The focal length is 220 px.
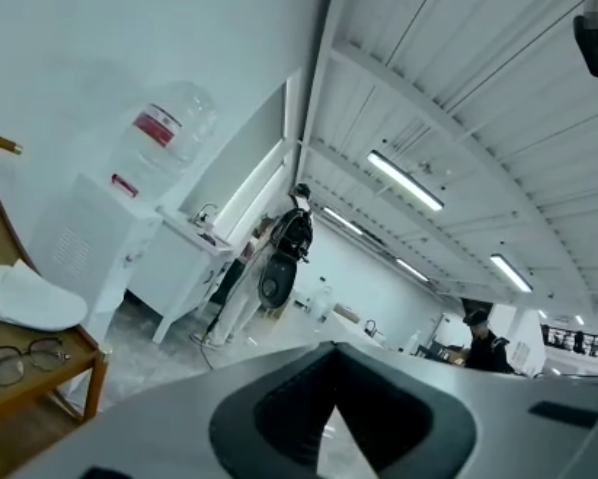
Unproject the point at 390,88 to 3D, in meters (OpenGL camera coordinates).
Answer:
(0.808, 1.416, -1.659)

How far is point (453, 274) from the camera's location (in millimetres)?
4227

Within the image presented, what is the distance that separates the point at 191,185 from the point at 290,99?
5.677 ft

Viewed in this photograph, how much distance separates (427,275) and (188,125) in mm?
4859

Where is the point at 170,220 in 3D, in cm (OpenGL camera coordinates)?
(-87.7, 12.2, -143.1)

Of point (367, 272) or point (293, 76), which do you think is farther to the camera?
point (367, 272)

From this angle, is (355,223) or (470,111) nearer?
(470,111)

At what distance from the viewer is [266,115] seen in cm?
238.3

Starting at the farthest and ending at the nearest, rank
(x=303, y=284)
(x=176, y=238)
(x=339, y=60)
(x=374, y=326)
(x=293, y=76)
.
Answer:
1. (x=303, y=284)
2. (x=374, y=326)
3. (x=293, y=76)
4. (x=339, y=60)
5. (x=176, y=238)

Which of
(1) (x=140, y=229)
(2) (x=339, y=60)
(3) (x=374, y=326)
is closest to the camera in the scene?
(1) (x=140, y=229)

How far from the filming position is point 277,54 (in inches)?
56.11

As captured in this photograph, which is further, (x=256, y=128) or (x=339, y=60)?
(x=256, y=128)

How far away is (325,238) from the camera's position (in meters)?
4.46

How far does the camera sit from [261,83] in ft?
5.16

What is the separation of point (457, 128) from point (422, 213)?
205.4cm

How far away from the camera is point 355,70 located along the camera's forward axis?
1.72m

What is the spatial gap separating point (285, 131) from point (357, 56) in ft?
5.73

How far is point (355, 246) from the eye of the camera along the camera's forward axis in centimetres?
439.7

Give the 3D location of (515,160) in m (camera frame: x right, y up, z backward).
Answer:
(2.162, 0.800, -1.493)

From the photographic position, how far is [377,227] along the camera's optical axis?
175.04 inches

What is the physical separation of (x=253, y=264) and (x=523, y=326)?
5.32 m

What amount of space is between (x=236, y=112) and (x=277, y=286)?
1.42m

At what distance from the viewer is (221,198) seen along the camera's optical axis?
274.2 cm
